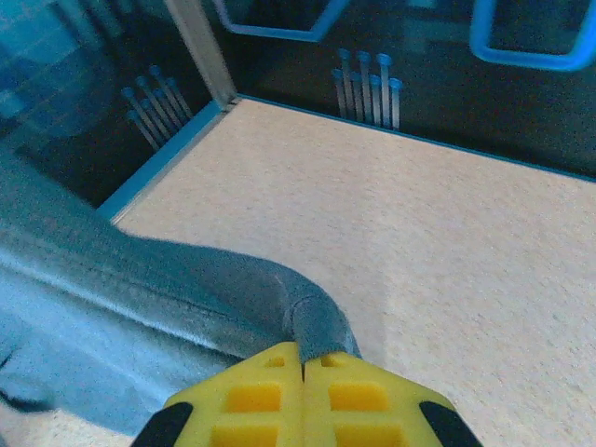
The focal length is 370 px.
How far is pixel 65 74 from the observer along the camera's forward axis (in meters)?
0.601

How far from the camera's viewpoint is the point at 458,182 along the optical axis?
546 millimetres

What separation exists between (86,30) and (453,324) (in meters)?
0.718

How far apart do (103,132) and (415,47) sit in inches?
22.33

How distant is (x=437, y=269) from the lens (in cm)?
47.4

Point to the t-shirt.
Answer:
(185, 279)

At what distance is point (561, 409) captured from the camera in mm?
358

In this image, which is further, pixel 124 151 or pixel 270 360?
pixel 124 151

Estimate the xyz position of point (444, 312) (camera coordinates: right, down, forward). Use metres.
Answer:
(0.176, 0.103, 0.439)

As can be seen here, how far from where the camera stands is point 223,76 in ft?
2.702

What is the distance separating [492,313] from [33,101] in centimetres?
73.6

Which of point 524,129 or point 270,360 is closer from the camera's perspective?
point 270,360

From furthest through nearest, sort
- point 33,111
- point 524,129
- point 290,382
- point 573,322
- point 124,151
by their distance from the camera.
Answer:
point 124,151 → point 33,111 → point 524,129 → point 573,322 → point 290,382

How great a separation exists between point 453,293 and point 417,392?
0.424 meters

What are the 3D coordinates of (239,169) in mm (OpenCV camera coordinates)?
(-111, -107, 680)

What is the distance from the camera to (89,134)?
66.6cm

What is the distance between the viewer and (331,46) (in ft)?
1.981

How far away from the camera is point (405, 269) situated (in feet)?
1.588
